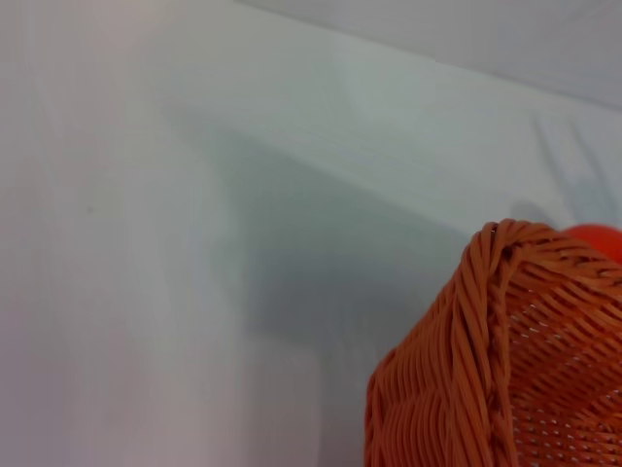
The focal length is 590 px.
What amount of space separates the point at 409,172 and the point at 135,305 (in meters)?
0.222

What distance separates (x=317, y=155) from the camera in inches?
14.87

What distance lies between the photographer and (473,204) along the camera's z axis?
1.463ft

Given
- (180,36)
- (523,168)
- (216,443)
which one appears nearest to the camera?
(216,443)

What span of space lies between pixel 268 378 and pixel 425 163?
0.697 ft

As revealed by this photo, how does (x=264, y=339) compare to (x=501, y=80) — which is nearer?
(x=264, y=339)

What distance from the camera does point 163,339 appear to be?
279 millimetres

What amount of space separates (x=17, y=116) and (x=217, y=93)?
0.369 feet

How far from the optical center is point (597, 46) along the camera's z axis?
491mm

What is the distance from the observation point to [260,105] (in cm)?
36.9

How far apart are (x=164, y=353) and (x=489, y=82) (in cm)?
37.9

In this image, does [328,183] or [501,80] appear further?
[501,80]

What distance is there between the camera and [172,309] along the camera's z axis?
287 mm

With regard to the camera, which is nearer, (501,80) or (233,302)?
(233,302)

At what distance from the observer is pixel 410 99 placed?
45.4 centimetres

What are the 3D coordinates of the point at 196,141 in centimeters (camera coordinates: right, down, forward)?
(-6.1, -5.3, 33.3)

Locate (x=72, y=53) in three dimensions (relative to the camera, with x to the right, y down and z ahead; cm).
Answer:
(-12.2, -9.7, 31.5)

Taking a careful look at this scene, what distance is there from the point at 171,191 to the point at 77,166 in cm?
4.7

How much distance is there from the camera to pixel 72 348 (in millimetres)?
257

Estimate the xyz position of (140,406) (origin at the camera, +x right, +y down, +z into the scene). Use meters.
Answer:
(-0.072, 0.074, 0.260)

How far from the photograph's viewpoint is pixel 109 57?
326 millimetres

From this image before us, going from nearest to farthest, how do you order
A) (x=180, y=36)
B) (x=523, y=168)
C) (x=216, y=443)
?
1. (x=216, y=443)
2. (x=180, y=36)
3. (x=523, y=168)

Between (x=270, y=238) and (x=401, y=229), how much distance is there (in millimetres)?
103
